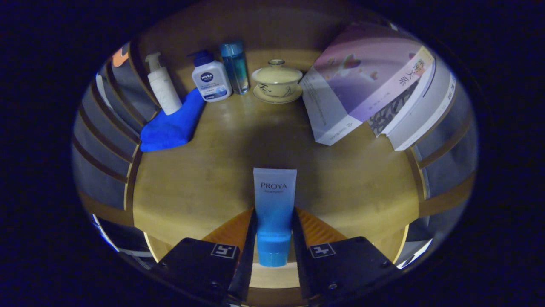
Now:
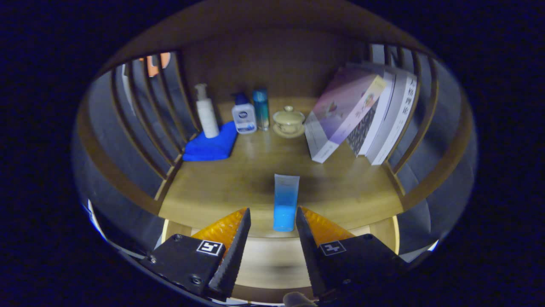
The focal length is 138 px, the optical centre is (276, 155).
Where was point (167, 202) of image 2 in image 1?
[137, 210]
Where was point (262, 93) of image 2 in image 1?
[234, 45]
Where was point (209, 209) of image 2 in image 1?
[176, 225]
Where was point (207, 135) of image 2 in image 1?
[166, 112]
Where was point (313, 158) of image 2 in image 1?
[318, 139]
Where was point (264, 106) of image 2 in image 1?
[238, 63]
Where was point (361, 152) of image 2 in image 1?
[384, 130]
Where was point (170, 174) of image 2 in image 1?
[129, 174]
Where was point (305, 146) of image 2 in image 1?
[303, 117]
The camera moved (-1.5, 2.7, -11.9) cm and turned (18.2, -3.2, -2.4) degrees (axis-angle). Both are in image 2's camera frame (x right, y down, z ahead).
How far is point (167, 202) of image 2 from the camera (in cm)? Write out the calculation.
Match in image 1: (137, 210)
Lens distortion: too large to triangulate
Estimated depth ≈ 21.3 cm
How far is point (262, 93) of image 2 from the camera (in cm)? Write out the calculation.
Match in image 1: (234, 45)
Lens distortion: too large to triangulate
Estimated depth ≈ 31.1 cm
